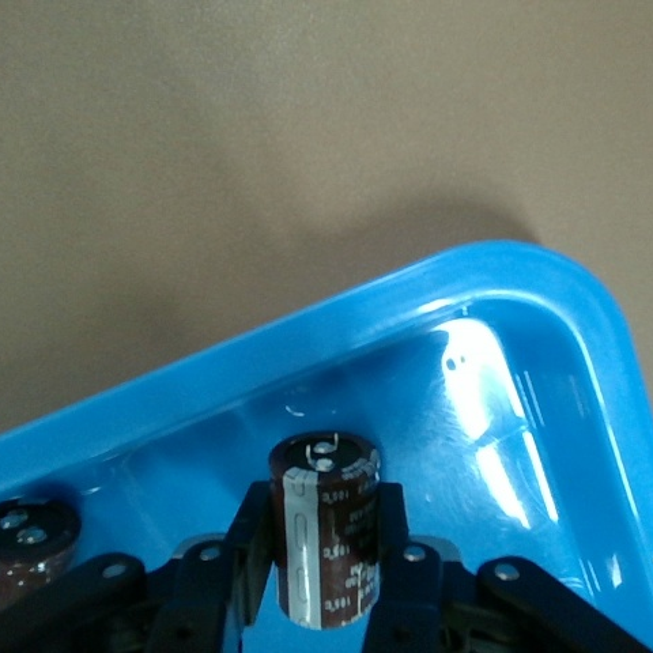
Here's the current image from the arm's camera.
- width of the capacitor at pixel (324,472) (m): 0.03
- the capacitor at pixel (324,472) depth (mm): 131
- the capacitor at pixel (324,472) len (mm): 51
